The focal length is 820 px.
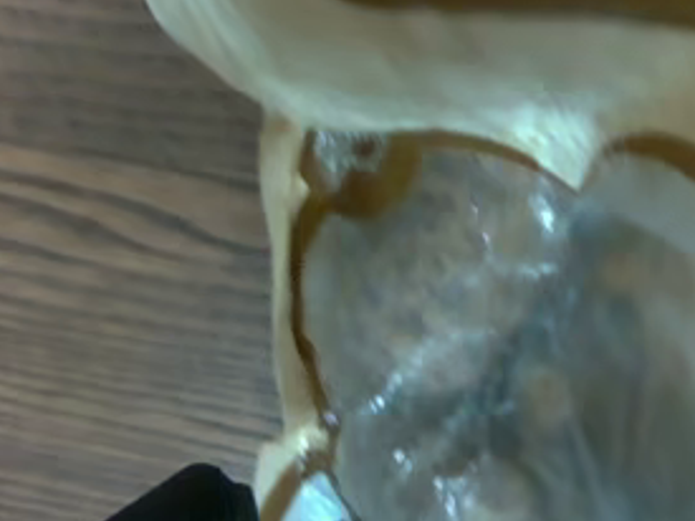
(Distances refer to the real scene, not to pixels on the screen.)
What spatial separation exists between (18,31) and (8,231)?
4.1cm

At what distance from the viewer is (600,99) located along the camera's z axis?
0.248 ft

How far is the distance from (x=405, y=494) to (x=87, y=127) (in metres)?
0.090

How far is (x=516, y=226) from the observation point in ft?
0.410

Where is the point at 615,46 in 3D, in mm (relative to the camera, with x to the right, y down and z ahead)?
(23, -19, 69)

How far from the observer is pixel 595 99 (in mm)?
76

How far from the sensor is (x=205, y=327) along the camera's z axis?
177mm

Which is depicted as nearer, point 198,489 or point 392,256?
point 198,489

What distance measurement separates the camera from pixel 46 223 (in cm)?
17.5

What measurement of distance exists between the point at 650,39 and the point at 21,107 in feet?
0.432

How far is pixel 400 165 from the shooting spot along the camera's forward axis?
0.132 m

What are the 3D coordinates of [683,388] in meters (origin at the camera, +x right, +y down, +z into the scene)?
(0.048, 0.018, 0.112)

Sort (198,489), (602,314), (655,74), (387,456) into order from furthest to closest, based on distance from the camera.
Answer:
(387,456) > (602,314) > (198,489) > (655,74)

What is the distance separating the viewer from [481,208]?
4.99 inches

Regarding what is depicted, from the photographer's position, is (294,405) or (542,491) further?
(294,405)

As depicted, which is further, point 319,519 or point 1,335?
point 1,335

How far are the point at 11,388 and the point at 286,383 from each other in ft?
0.214

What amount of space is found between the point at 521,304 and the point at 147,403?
0.310ft

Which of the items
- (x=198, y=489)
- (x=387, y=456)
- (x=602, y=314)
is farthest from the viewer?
(x=387, y=456)

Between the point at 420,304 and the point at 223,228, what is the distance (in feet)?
0.159

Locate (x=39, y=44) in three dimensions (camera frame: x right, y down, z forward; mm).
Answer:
(-55, -39, 160)

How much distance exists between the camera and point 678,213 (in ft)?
0.261

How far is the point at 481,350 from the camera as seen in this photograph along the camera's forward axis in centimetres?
13.4
